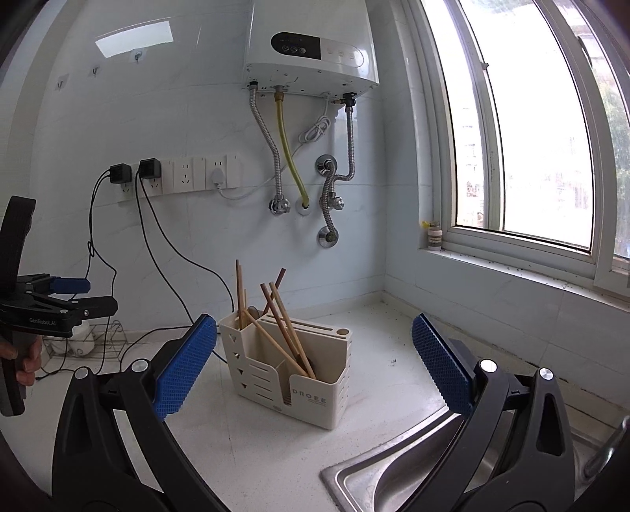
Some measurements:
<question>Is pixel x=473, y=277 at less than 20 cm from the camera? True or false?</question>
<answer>false</answer>
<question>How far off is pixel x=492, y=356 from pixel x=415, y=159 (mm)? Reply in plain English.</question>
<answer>From pixel x=415, y=159 to pixel x=492, y=356 it is 561 mm.</answer>
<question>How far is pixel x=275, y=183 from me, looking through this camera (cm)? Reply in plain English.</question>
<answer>The range from the camera to pixel x=275, y=183 is 60.0 cm.</answer>
